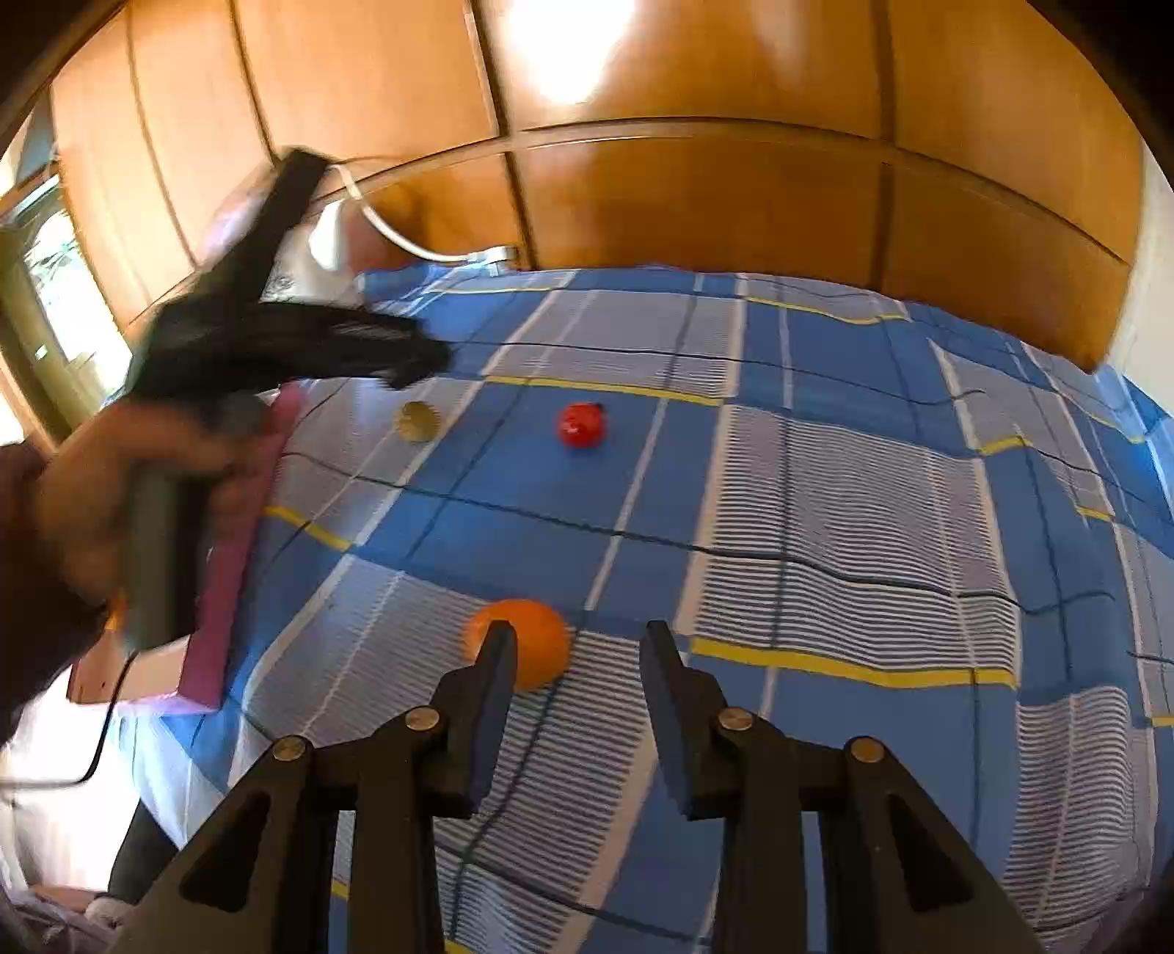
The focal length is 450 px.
farther from camera (the orange at pixel (544, 643) vs the blue checked cloth)	The blue checked cloth
